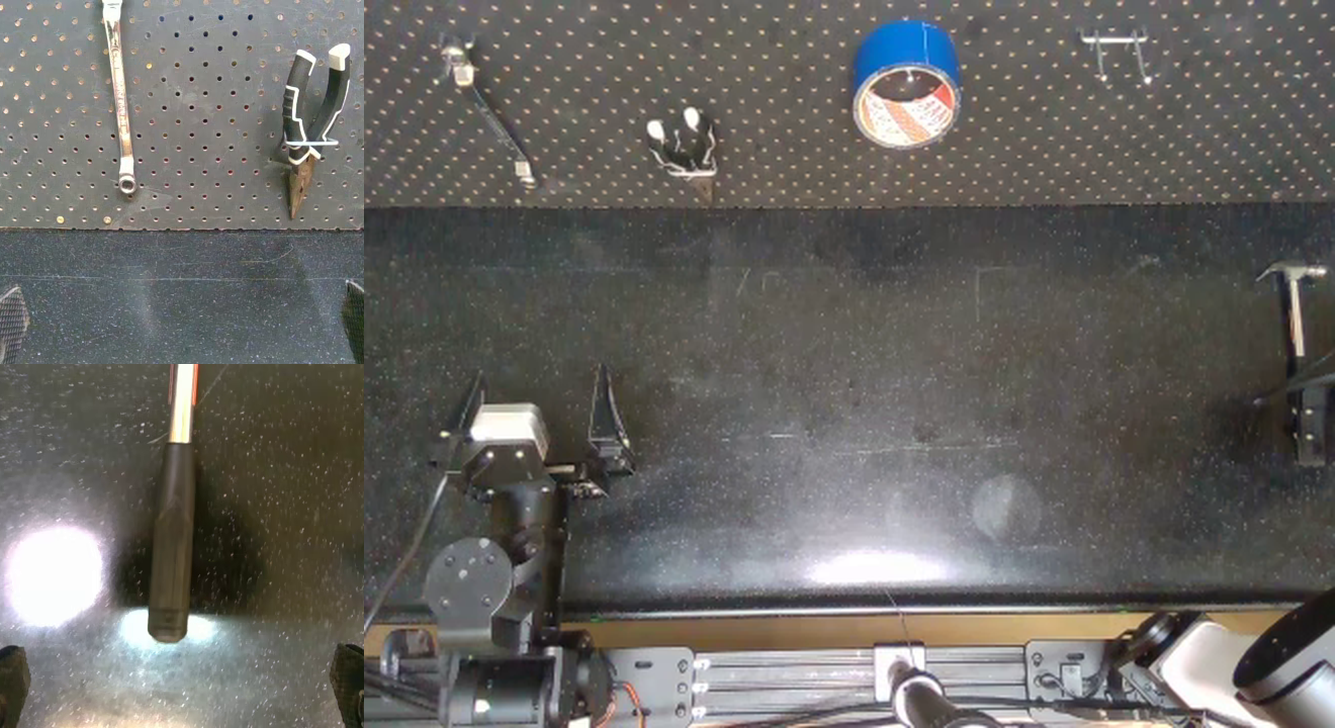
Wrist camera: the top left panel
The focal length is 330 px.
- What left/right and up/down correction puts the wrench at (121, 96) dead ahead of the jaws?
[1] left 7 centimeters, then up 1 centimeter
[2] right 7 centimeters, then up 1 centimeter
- 1
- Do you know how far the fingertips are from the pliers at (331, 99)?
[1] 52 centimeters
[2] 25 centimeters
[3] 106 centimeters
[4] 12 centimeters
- 2
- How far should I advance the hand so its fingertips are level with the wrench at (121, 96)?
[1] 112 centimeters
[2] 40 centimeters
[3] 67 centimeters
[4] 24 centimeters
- 4
